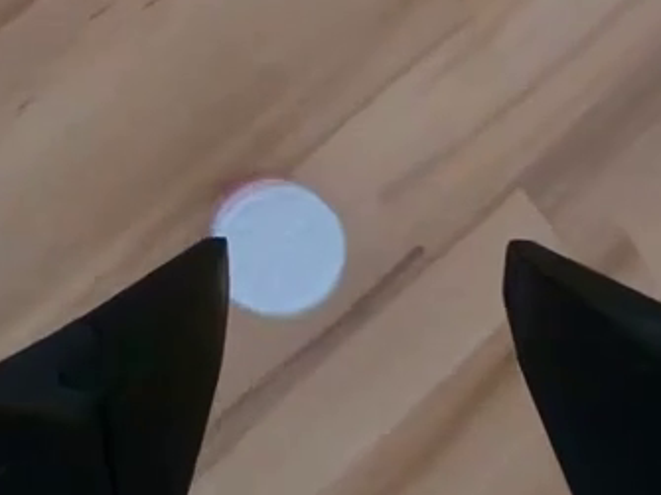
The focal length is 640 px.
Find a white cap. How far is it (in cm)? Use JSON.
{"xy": [281, 247], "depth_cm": 18.5}
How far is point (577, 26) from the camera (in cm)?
28.4
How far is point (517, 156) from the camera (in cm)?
28.2
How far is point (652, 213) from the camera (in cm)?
29.7
